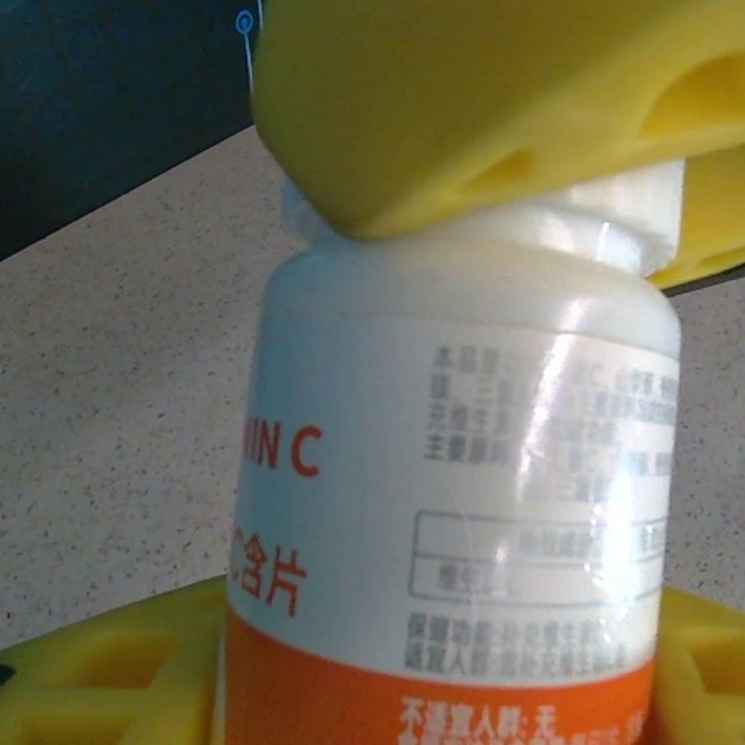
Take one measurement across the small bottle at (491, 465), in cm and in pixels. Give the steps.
True size ≈ 4.3 cm
Endpoints: (243, 453), (670, 474)
Apparent size = √((670 − 243)² + (474 − 453)²) = 428 px
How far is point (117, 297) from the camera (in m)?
0.43
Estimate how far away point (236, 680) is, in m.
0.06
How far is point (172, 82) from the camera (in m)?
0.48
